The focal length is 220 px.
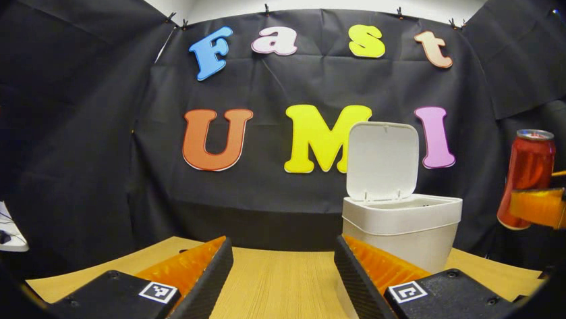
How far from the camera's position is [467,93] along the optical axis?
26.50 inches

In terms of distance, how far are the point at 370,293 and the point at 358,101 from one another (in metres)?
0.846

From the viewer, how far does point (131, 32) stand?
672 millimetres

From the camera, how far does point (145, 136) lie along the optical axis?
2.591 ft

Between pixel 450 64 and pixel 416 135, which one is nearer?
pixel 416 135

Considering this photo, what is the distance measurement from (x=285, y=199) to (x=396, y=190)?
393 millimetres

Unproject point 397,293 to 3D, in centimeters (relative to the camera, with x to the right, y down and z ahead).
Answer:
(4.6, 6.3, 6.3)

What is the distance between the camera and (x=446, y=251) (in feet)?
0.769

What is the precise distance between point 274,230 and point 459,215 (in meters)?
0.586

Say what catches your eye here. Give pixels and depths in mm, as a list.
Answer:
- garbage bin [403, 226]: 236 mm
- desktop [276, 307]: 346 mm

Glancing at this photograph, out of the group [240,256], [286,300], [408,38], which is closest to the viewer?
[286,300]

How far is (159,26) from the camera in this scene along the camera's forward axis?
2.728 ft

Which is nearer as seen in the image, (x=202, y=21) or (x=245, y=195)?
(x=245, y=195)

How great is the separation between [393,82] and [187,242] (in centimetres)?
111.8

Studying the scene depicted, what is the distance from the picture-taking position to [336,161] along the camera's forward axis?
0.759m

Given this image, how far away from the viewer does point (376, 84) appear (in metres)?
0.814

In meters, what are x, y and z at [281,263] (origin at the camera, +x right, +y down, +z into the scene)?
(-0.006, 0.358, 0.587)

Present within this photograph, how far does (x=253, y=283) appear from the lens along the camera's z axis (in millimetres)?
452
